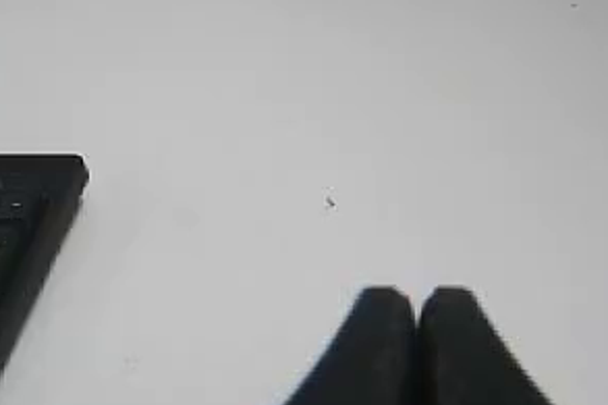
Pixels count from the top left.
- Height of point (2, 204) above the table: 2 centimetres
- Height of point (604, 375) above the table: 0 centimetres
